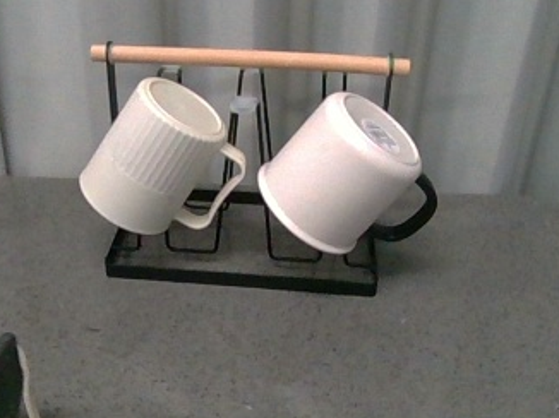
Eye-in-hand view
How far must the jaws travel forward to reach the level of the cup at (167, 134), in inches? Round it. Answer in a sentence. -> In the gripper's forward direction, the gap from the tips to the cup at (167, 134) measures 14 in.
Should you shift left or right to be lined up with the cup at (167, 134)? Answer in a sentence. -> The side of the gripper that the cup at (167, 134) is on is the left.
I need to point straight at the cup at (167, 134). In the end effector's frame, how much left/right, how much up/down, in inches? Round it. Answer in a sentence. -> The alignment correction needed for the cup at (167, 134) in the end effector's frame is 2 in left and 5 in down.
